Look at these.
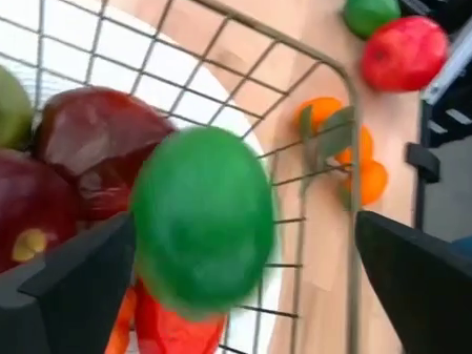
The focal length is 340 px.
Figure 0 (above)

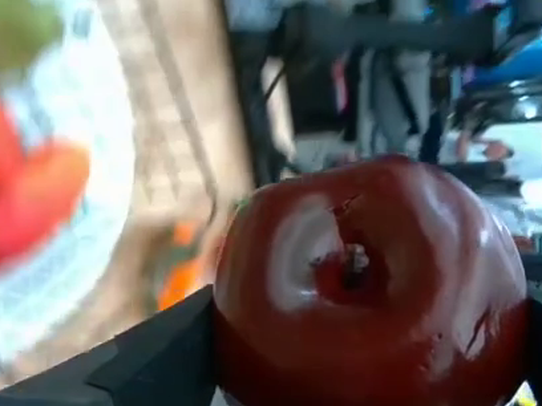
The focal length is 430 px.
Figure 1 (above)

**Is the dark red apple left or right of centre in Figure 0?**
left

